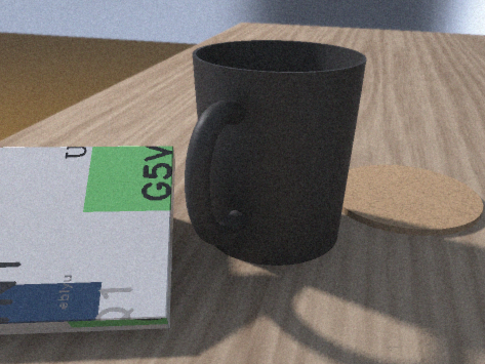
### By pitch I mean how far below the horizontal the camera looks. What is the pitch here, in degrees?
24

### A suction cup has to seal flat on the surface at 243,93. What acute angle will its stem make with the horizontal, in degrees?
3

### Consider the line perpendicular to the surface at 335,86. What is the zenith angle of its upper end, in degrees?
87

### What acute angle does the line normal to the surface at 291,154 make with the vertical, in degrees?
87

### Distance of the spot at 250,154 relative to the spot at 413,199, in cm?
13.2

